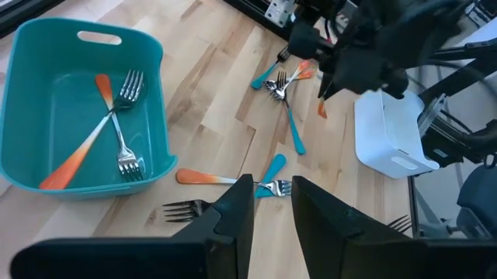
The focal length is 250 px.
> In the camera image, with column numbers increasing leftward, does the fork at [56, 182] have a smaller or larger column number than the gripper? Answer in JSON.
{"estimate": "larger"}
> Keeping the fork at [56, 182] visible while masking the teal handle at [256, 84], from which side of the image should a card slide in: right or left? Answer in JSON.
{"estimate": "right"}
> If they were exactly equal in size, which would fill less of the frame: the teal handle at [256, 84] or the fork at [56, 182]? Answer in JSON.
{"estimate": "the teal handle"}
